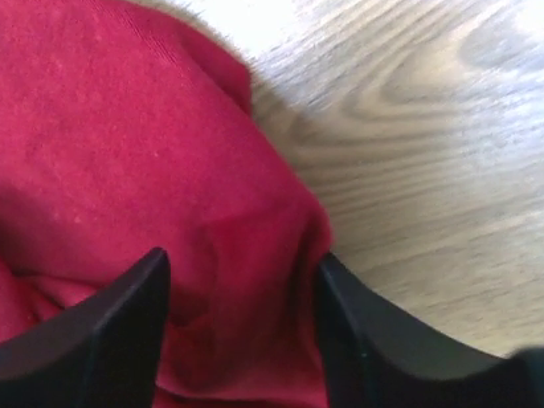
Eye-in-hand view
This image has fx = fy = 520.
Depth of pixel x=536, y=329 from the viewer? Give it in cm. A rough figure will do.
14 centimetres
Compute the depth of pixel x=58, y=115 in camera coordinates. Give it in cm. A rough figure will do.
15 centimetres
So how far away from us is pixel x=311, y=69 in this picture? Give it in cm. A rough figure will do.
13 centimetres
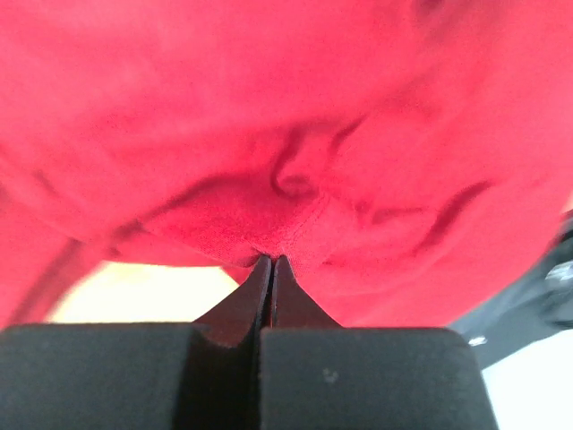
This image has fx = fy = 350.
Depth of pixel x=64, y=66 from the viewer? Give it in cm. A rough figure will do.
16 centimetres
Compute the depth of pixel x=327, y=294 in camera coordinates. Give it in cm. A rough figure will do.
24 centimetres
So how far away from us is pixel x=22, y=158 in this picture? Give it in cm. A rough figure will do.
17 centimetres
